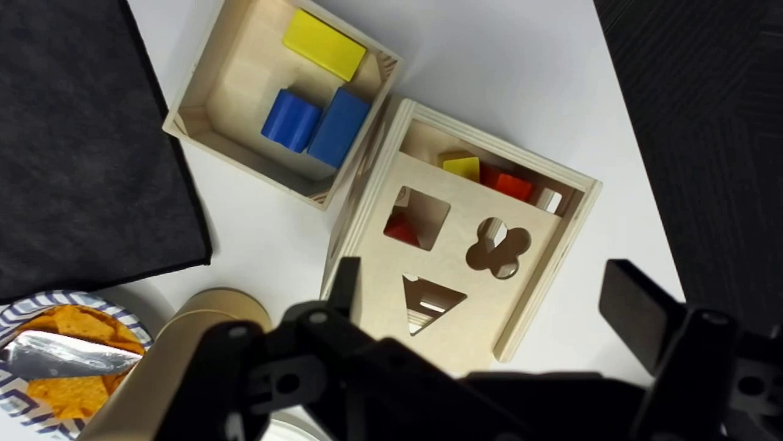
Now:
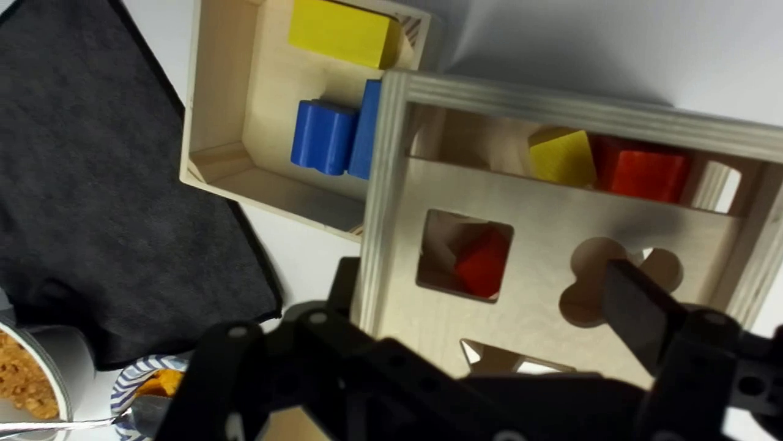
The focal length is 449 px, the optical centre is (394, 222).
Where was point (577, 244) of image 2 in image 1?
[482, 219]
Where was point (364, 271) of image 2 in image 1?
[355, 221]
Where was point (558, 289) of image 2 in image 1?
[467, 245]
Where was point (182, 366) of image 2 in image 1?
[94, 303]
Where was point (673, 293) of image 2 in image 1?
[524, 253]
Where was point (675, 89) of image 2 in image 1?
[524, 142]
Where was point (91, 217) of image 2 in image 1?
[1, 143]
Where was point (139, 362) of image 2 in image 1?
[39, 296]
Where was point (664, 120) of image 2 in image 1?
[538, 159]
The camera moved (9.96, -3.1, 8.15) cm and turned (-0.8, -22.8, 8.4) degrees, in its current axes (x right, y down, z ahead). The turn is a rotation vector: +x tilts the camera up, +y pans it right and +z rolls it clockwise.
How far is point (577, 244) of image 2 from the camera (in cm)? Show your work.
Match in image 1: (482, 219)
Lens distortion: small
With the camera's turn undone = (482, 219) rotated by (0.8, 22.8, -8.4) degrees = (693, 182)
Shift in x = 693 - 577 = 116 px
Pixels from centre = 693 - 394 = 299 px
Depth = (focal length · move right - pixels from centre · move ahead) / shift = (449 · 9.96 - 299 · 8.15) / 116 = (4472.04 - 2436.85) / 116 = 2035.19 / 116 = 17.5 cm
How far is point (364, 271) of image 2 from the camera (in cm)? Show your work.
Match in image 1: (355, 221)
Lens distortion: small
With the camera's turn undone = (355, 221) rotated by (0.8, 22.8, -8.4) degrees = (538, 207)
Shift in x = 538 - 364 = 174 px
Pixels from centre = 538 - 394 = 144 px
Depth = (focal length · move right - pixels from centre · move ahead) / shift = (449 · 9.96 - 144 · 8.15) / 174 = (4472.04 - 1173.6) / 174 = 3298.44 / 174 = 19.0 cm
